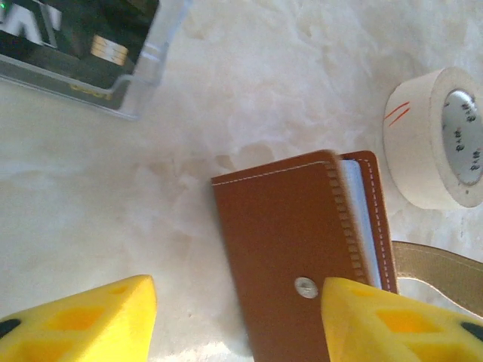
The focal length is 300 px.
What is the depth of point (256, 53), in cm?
18.1
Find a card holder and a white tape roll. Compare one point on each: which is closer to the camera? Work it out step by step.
Card holder: at (289, 226), depth ≈ 11.9 cm
White tape roll: at (433, 124), depth ≈ 21.5 cm
Comparison: 11.9 < 21.5
Closer to the camera: card holder
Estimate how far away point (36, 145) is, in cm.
11.8
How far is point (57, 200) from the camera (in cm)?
12.1
